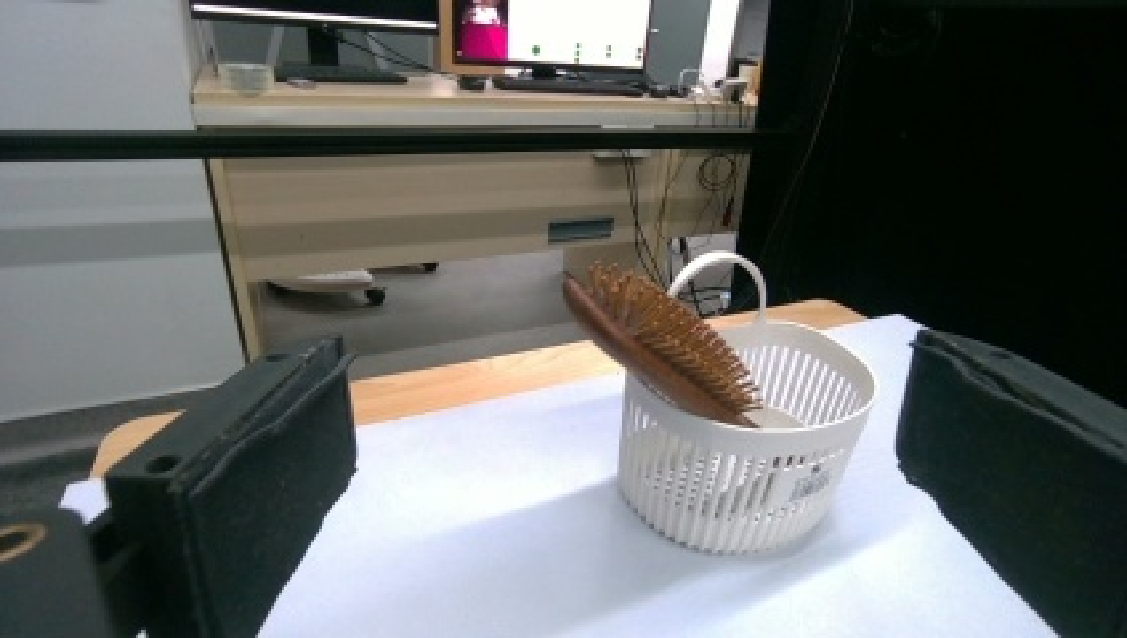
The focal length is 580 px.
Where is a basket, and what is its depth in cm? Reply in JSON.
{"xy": [729, 485], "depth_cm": 31.8}
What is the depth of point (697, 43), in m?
4.580
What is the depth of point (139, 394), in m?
1.308
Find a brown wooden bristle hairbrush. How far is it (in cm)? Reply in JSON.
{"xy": [647, 330], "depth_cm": 28.2}
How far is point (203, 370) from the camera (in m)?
1.350
